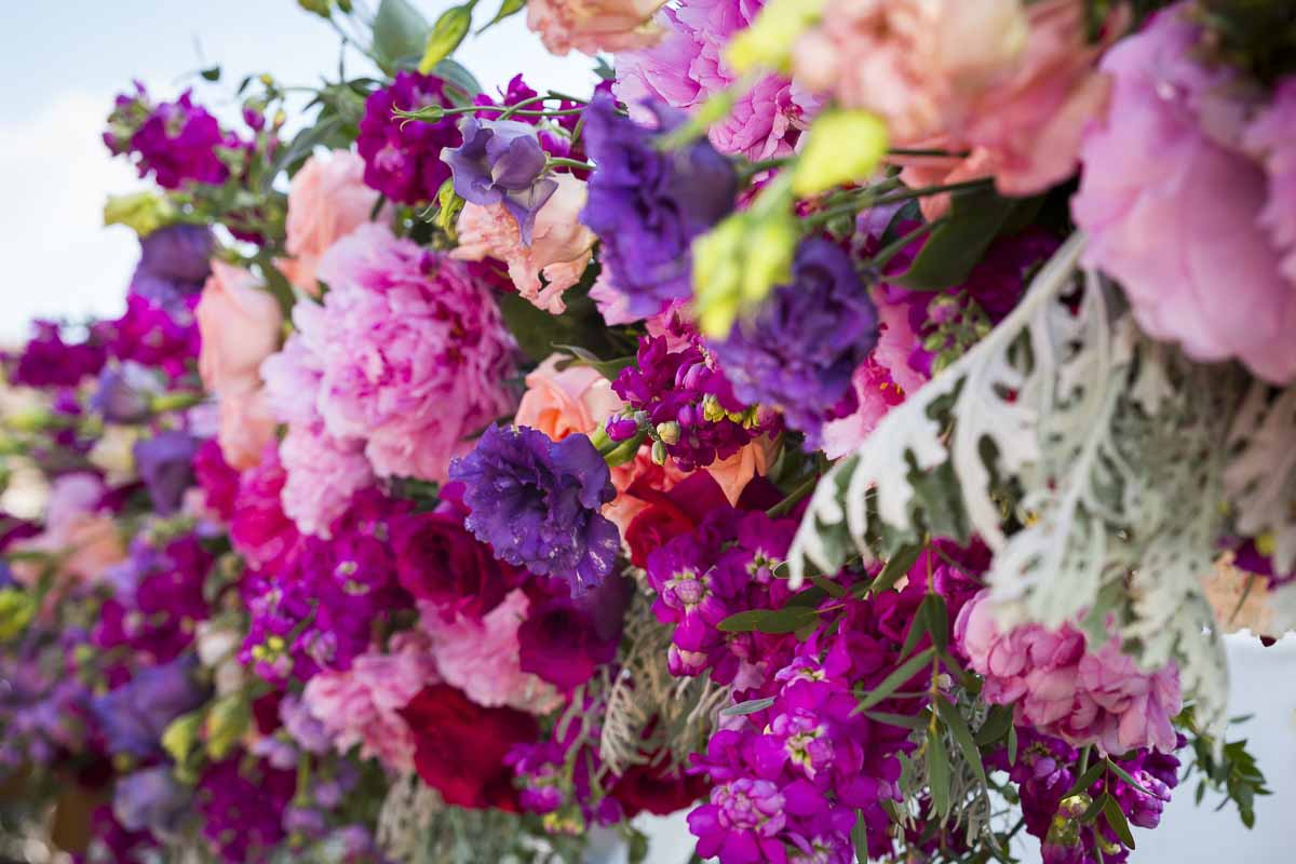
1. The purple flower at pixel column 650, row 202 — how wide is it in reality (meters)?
0.070 meters
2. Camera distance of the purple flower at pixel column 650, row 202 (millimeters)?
503 millimeters
